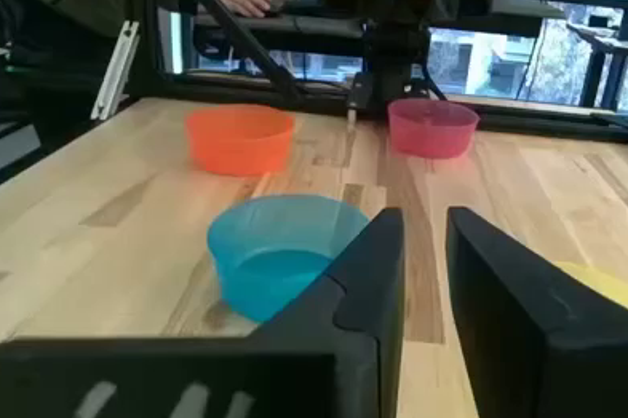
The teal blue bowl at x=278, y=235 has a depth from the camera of 41.0 centimetres.
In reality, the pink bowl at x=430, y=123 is 10.5 centimetres wide.
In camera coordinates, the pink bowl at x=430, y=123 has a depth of 70.3 centimetres.
